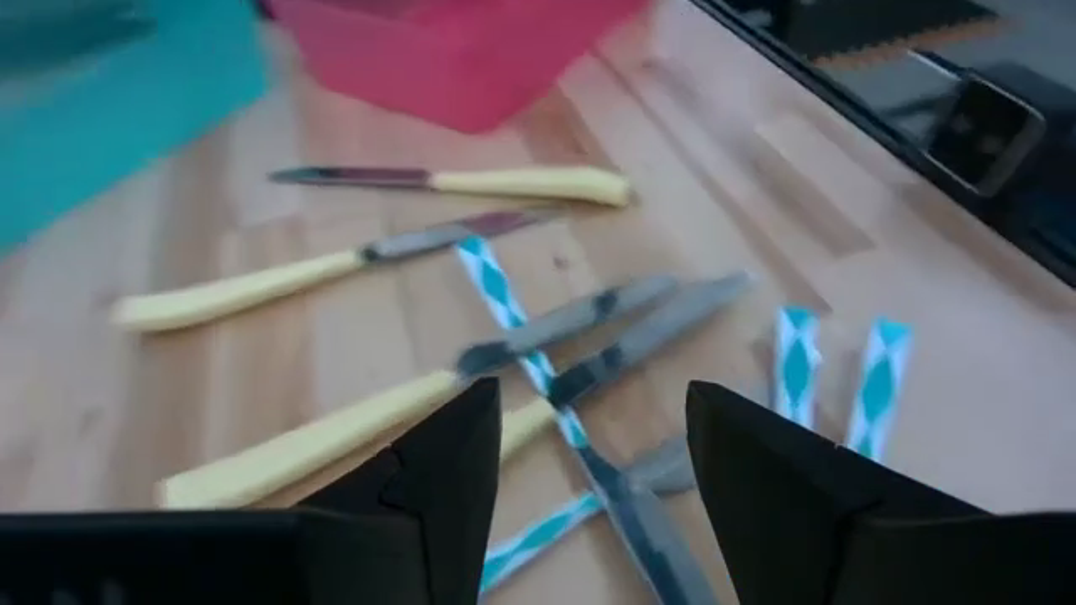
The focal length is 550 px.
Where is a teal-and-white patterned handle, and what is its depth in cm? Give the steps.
Location: (886, 352)
Opposite edges: (860, 385), (899, 394)
Apparent size = √((899 - 860)² + (394 - 385)²) = 40 px
Real size ≈ 1.4 cm
Depth = focal length × real size / apparent size = 550 × 1.4 / 40 = 19.2 cm
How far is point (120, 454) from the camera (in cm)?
21.7
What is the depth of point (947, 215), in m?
0.263
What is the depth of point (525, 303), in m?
0.251
